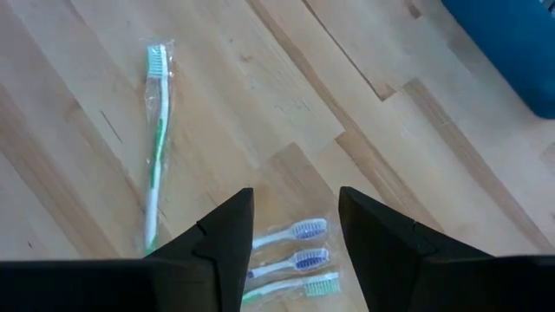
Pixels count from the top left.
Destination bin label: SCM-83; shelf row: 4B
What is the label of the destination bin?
SCM-83
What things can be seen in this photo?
There are wrapped toothbrushes, part of a blue object, a wooden surface and the black gripper fingers.
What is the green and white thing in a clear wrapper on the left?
It is a toothbrush.
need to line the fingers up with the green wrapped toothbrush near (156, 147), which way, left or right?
Left
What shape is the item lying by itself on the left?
It is long, thin and mostly straight.
